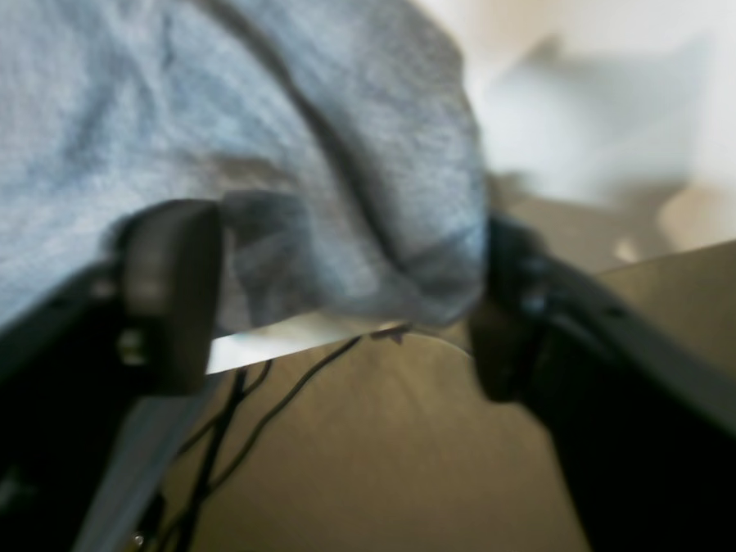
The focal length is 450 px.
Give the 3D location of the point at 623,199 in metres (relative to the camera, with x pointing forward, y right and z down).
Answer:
(0.107, 0.058, -0.018)

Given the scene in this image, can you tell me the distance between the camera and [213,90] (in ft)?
0.296

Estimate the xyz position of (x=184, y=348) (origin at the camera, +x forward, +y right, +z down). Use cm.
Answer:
(8.2, -3.5, 1.4)

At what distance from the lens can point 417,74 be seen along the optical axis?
0.287 feet

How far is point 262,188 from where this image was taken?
0.097 m

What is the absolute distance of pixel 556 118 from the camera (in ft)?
0.325

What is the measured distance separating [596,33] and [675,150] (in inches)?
1.21

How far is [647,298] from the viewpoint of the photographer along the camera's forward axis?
0.917 meters

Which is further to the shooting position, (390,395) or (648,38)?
(390,395)

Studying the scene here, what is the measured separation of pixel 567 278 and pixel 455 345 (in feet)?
3.201

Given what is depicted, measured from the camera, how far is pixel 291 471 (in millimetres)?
1387

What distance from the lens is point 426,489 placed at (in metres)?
1.319

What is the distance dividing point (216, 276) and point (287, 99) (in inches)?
1.58

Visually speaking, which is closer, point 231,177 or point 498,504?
point 231,177

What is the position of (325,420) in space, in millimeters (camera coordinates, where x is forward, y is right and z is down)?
(1235, -120, 399)

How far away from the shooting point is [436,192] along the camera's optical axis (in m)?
0.089

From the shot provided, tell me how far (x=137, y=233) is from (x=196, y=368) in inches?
1.16

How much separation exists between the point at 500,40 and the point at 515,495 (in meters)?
1.402

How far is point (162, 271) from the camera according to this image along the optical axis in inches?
2.93

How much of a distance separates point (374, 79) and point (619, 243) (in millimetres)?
72

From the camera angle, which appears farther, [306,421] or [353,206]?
[306,421]
